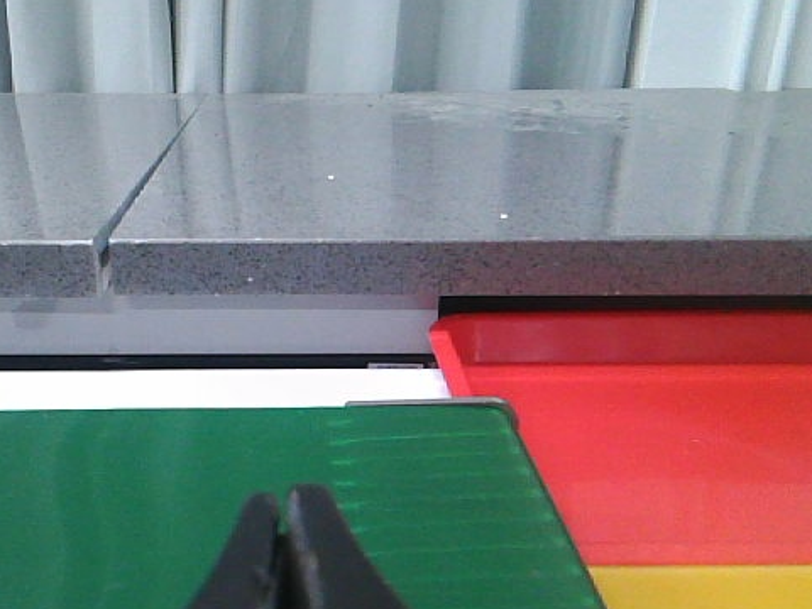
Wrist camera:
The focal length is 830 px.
Turning the image 90 degrees counterclockwise, in which half would the red tray at 672,425 land, bottom or top?
(A) top
(B) bottom
(A)
If this photo were flipped left to right, which half would the part of the red tray at 672,425 appear in, left or right?
(A) left
(B) right
(A)
